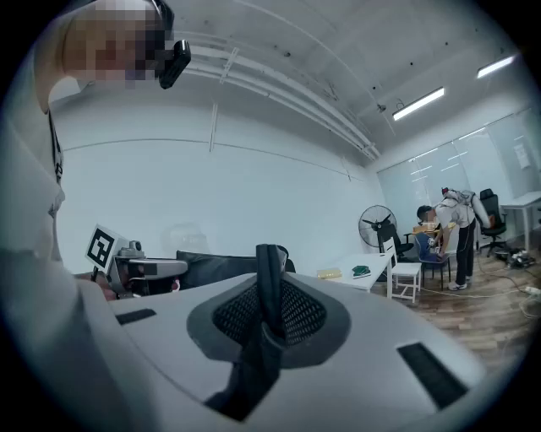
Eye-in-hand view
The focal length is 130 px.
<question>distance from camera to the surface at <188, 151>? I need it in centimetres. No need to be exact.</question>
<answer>99 cm</answer>
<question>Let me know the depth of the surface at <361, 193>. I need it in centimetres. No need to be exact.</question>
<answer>268 cm</answer>
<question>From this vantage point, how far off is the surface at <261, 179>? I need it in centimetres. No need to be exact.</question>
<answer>132 cm</answer>
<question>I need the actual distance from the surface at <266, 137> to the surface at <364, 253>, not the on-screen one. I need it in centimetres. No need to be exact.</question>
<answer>275 cm</answer>
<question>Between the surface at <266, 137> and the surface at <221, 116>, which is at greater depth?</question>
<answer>the surface at <266, 137></answer>
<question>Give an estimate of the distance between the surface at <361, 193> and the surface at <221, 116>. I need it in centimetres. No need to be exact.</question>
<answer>317 cm</answer>
